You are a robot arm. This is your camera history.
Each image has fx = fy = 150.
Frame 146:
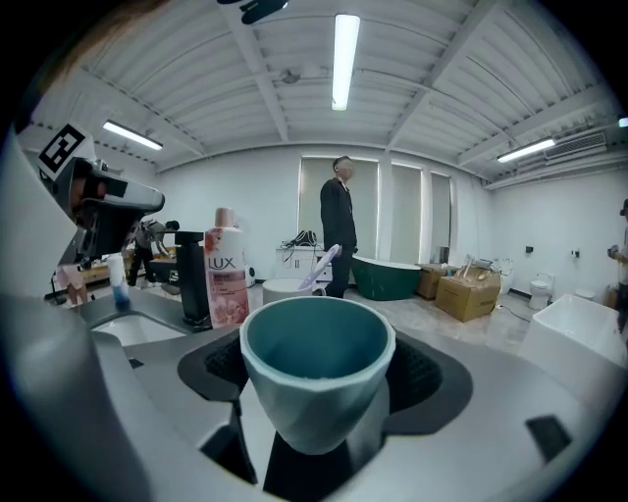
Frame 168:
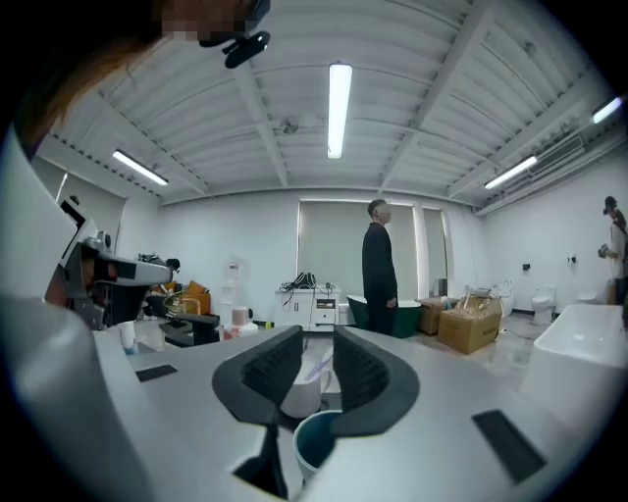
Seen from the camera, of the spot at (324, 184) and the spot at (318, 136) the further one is the spot at (324, 184).
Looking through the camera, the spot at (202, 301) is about 2.8 metres away.
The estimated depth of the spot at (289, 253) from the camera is 3.3 metres.
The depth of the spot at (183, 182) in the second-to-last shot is 3.0 metres.
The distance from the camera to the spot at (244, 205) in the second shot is 3.4 metres.
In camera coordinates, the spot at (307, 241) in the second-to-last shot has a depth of 2.6 metres.
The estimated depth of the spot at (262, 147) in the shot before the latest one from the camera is 2.9 metres.
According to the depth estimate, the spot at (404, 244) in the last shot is 3.3 metres from the camera.
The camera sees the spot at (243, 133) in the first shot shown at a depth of 2.5 metres.
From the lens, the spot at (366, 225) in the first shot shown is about 3.2 metres away.
